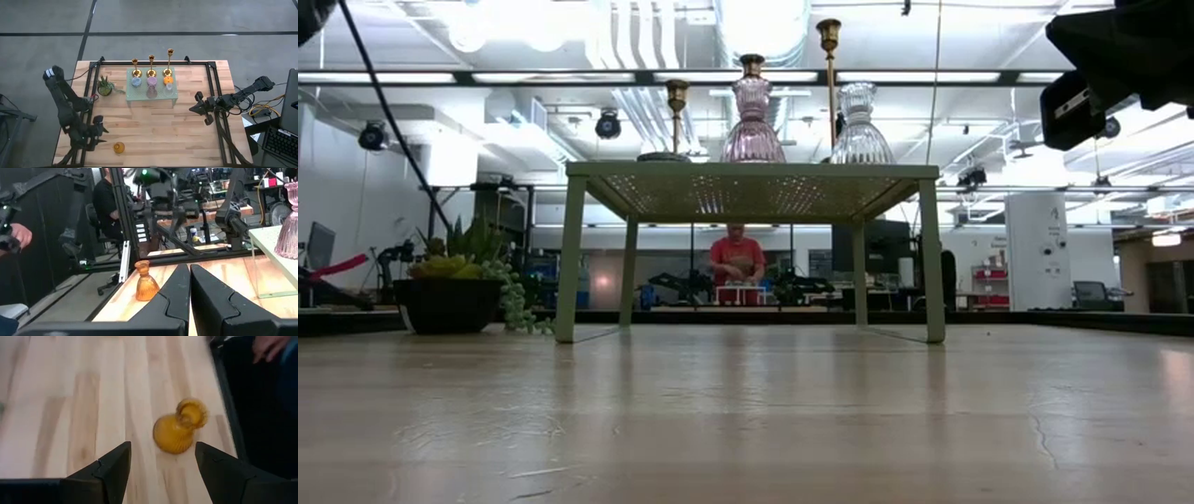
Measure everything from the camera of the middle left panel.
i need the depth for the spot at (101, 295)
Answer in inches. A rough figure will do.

About 102 in from the camera.

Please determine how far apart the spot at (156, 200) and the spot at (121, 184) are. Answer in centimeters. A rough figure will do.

Around 20 cm.

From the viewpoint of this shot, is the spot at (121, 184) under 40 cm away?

No.

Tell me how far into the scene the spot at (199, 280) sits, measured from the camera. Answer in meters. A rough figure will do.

I'd estimate 0.09 m.

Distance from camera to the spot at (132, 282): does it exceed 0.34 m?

Yes.

